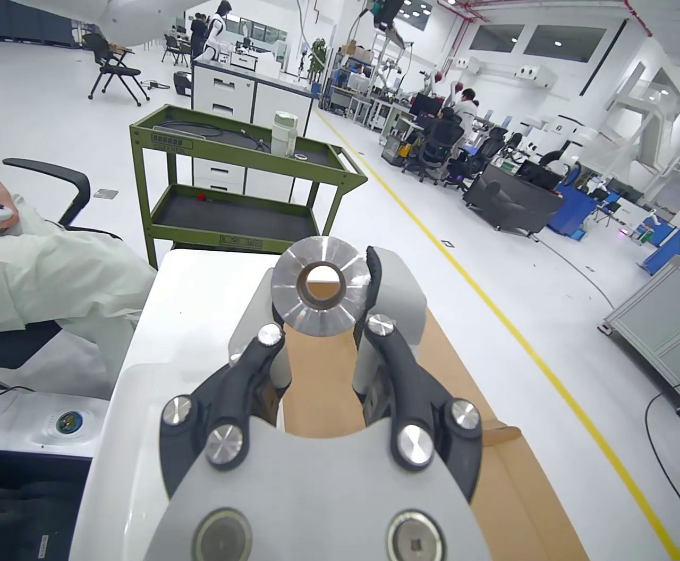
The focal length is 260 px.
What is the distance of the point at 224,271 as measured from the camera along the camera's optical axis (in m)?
0.613

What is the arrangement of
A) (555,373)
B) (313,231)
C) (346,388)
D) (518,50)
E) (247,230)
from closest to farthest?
1. (346,388)
2. (247,230)
3. (313,231)
4. (555,373)
5. (518,50)

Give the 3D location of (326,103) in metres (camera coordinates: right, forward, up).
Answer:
(-0.145, 6.037, 4.041)

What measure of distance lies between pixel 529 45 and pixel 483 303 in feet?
24.322

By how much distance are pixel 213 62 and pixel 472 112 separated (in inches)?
149.34

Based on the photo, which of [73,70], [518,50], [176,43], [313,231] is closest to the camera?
[313,231]

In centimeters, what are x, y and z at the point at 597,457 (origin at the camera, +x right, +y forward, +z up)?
(137.7, 116.0, -96.1)

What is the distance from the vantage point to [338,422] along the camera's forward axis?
418 mm

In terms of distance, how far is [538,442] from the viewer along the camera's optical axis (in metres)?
1.135

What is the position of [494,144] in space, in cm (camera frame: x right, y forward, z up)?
(255.3, 386.7, 200.4)

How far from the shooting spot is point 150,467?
1.040 ft

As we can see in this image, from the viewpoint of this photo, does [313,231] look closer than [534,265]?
Yes

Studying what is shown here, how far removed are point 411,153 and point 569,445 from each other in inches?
163.16

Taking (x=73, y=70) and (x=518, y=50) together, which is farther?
(x=518, y=50)

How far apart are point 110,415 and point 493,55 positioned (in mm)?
9192

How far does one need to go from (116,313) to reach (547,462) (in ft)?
5.709

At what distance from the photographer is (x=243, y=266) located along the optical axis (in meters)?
0.641

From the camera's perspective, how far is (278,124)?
855mm

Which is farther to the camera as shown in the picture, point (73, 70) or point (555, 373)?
point (73, 70)

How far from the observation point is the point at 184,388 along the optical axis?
36.7cm

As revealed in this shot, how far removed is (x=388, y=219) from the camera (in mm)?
2526

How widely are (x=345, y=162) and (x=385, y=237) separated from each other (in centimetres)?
185.4

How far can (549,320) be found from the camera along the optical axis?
202.2 cm
